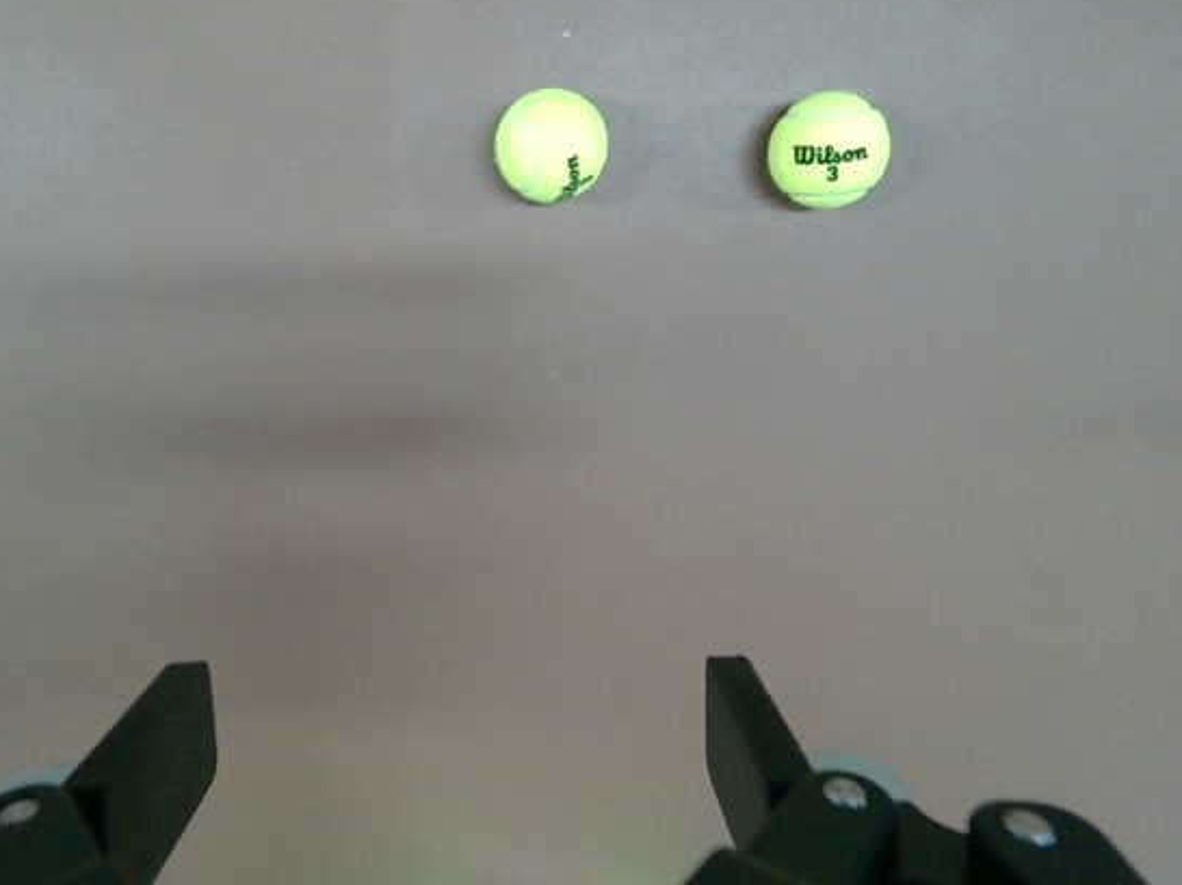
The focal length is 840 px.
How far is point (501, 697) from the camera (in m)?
0.63
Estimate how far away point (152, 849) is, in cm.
12.2
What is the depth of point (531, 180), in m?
0.50
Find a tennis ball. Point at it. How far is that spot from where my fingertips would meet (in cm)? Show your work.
Where the fingertips would meet: pixel (460, 673), depth ~ 16.4 cm
Tennis ball: pixel (550, 133), depth ~ 48.3 cm
Ahead = object depth - fingertip depth = 48.3 - 16.4 = 31.9 cm
Right of the fingertips ~ 3.1 cm
Down from the fingertips ~ -19.6 cm
Distance = sqrt(ahead**2 + right**2 + down**2) = sqrt(31.9**2 + 3.1**2 + (-19.6)**2) = 37.6 cm
